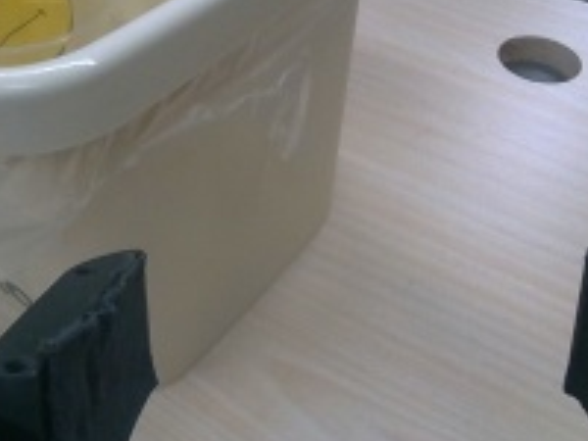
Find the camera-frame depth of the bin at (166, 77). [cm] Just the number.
14.6
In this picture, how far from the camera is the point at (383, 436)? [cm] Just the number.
22.9
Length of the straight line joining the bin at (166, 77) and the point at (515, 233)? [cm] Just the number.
20.1
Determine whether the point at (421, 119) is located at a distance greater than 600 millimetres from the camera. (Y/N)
N
